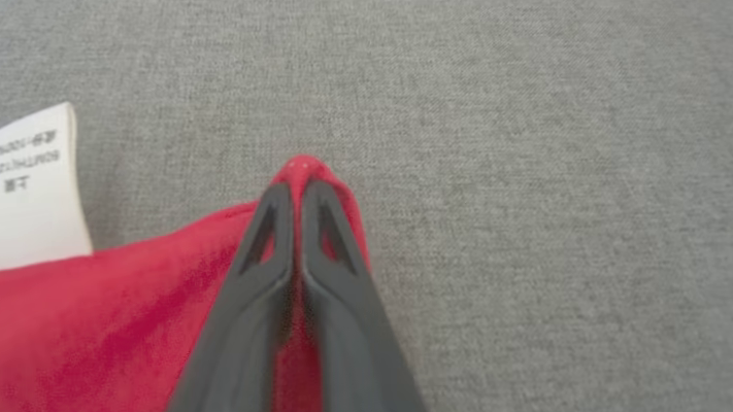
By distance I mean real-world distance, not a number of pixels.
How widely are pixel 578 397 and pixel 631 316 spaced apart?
24 mm

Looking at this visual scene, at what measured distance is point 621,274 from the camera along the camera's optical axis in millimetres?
124

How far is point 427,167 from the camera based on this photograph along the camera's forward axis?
5.31 inches

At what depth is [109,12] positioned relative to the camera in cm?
16.2

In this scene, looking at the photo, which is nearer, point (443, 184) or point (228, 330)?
point (228, 330)

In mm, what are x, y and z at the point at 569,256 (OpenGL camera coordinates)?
(48, -12, -125)

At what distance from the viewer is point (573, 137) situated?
14.6cm

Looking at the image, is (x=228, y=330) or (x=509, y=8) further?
(x=509, y=8)

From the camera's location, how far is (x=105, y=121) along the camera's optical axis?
0.439 feet

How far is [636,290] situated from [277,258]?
87mm

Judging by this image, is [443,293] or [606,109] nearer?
[443,293]

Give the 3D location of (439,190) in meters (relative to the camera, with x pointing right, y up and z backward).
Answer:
(0.019, 0.004, -0.131)

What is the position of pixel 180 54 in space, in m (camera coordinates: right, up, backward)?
(-0.058, 0.048, -0.152)

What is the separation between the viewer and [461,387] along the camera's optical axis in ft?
0.35

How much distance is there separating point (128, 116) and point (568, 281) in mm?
122

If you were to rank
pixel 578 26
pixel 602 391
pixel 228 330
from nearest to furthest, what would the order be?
pixel 228 330 → pixel 602 391 → pixel 578 26

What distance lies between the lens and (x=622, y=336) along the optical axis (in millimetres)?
116

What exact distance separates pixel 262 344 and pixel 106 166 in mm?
82

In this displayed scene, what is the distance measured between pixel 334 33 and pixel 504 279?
0.314 ft

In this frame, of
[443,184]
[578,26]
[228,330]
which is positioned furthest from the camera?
[578,26]

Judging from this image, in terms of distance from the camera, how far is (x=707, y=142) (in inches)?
5.96

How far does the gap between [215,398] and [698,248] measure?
12.3 cm

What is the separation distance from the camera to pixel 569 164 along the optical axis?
14.1 cm
